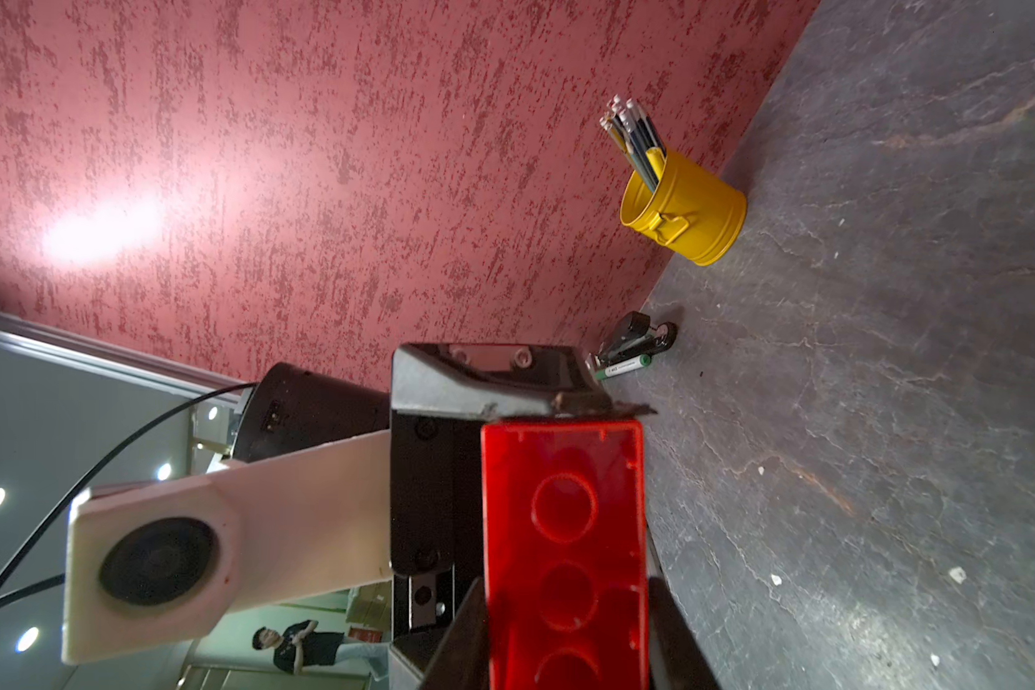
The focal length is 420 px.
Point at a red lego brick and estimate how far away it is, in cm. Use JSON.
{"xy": [564, 472], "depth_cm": 7.9}
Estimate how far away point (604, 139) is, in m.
0.582
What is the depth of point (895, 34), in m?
0.369
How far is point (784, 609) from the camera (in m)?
0.305
